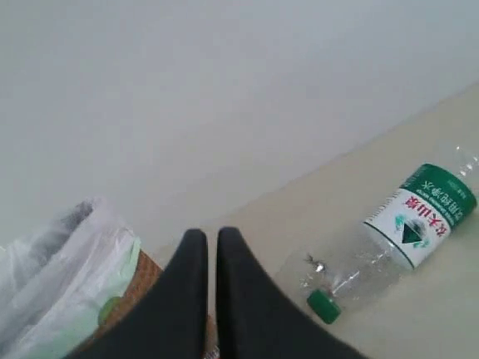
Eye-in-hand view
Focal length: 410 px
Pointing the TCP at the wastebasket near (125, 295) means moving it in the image down.
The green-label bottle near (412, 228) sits 40 cm from the camera.
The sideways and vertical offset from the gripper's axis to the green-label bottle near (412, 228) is 20 cm to the right and 14 cm down.
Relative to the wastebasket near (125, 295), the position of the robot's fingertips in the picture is higher.
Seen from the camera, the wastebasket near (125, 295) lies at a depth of 46 cm.
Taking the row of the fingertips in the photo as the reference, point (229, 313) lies below it.
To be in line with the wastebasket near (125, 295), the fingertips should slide 9 cm to the left.
